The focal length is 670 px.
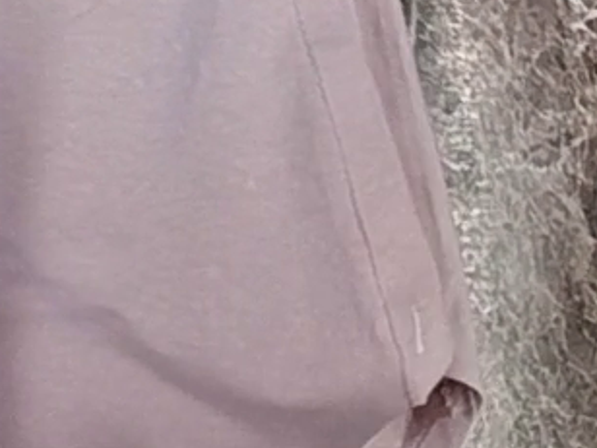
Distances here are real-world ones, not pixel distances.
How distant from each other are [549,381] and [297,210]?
0.069m

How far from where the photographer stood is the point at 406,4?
5.87 inches

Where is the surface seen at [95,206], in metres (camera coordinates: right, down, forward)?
(-0.043, -0.003, 0.136)

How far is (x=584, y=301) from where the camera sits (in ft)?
0.475

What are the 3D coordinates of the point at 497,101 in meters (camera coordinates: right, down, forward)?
(0.046, -0.028, 0.148)

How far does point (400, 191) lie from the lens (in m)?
0.143

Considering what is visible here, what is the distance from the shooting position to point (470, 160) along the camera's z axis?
146mm

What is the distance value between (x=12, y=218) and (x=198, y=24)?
0.059 meters

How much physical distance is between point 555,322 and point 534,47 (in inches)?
2.59

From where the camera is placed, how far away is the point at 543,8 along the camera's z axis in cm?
15.2

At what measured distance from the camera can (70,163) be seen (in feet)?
0.446

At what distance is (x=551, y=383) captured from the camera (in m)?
0.142

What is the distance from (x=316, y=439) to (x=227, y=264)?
41mm

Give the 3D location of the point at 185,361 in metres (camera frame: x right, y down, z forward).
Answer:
(-0.024, 0.029, 0.135)

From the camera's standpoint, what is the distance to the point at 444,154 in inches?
5.71

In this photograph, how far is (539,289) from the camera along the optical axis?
5.67 inches

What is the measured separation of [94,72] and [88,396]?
6.9 centimetres

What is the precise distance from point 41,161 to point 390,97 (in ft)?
0.254
